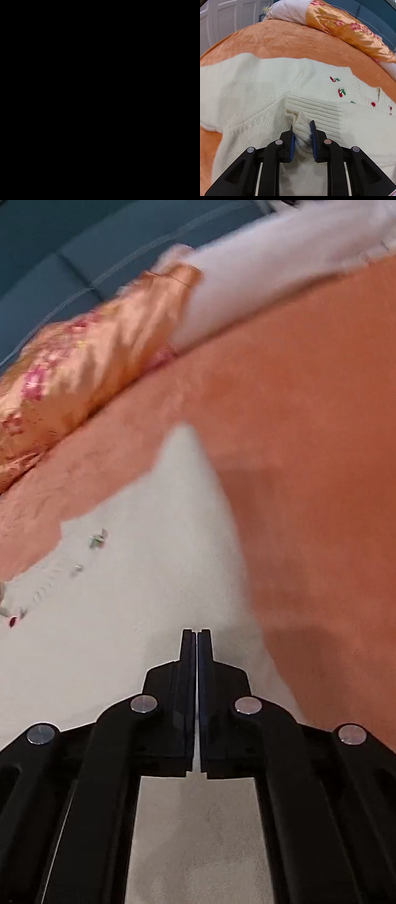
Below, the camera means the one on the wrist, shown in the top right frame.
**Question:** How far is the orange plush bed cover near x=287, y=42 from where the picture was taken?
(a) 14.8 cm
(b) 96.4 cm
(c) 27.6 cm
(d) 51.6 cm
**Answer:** c

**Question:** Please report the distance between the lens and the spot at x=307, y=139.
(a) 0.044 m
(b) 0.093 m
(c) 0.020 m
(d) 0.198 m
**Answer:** b

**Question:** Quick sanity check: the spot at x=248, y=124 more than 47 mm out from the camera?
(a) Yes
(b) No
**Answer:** a

